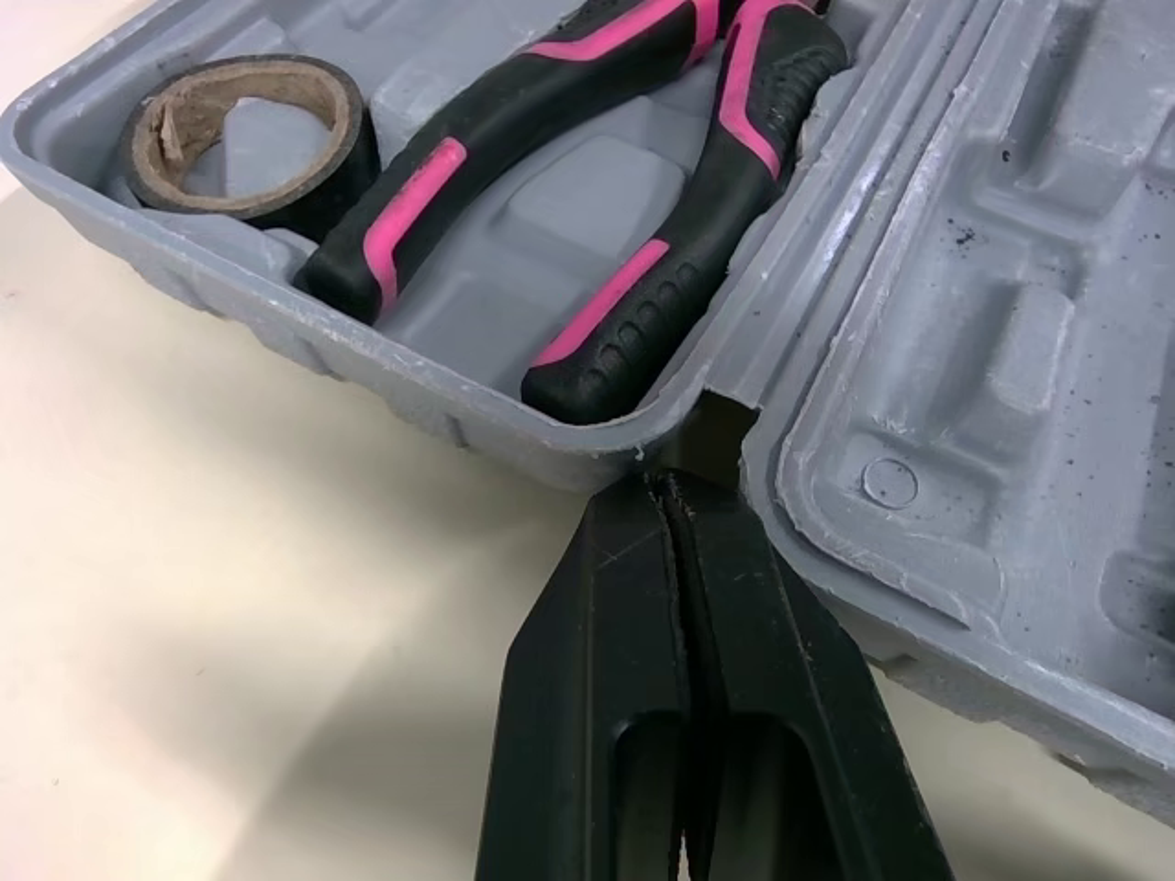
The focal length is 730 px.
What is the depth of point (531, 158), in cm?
12.7
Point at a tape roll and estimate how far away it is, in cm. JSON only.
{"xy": [248, 122], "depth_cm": 12.9}
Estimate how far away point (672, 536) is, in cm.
8.3
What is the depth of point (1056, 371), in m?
0.11
